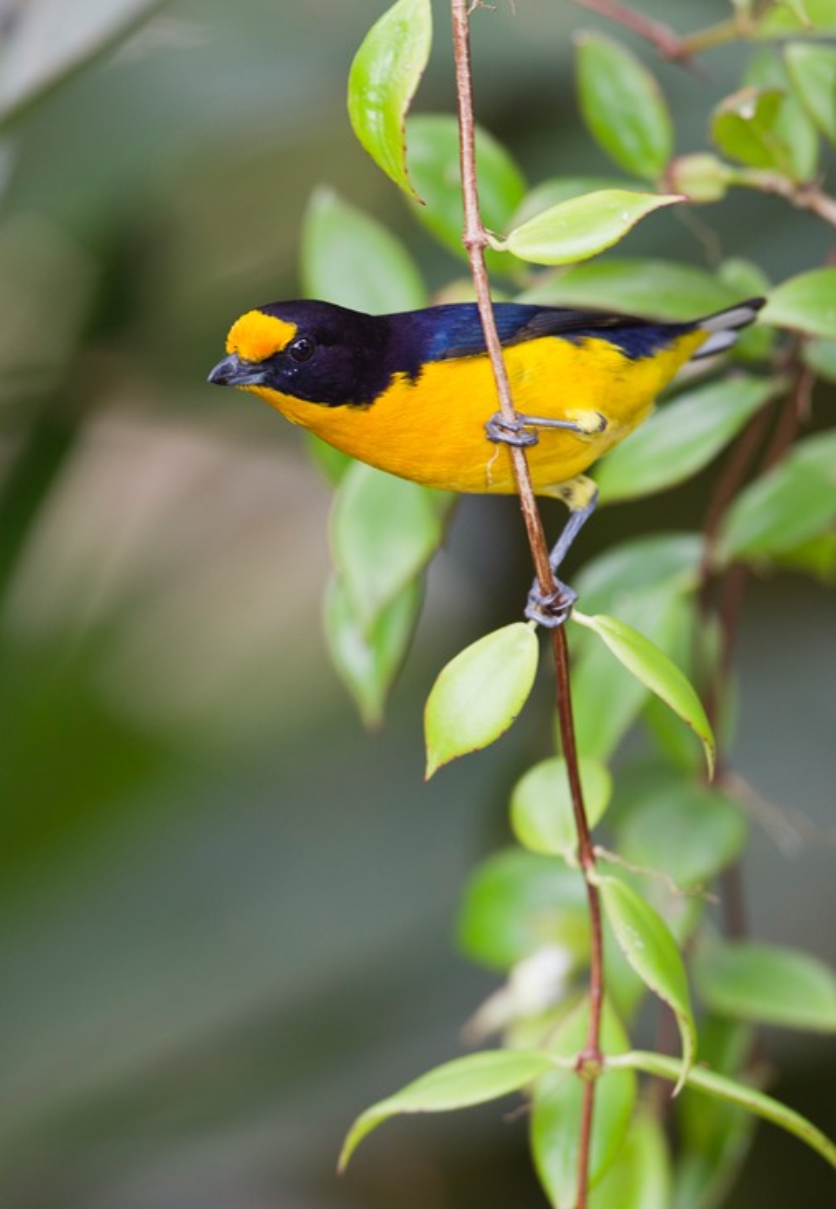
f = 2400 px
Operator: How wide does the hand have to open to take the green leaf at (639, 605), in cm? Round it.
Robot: about 2 cm
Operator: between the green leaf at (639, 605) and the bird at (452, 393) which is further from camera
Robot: the green leaf
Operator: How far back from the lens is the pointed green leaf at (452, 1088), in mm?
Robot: about 438 mm
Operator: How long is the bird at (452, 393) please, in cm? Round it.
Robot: about 10 cm
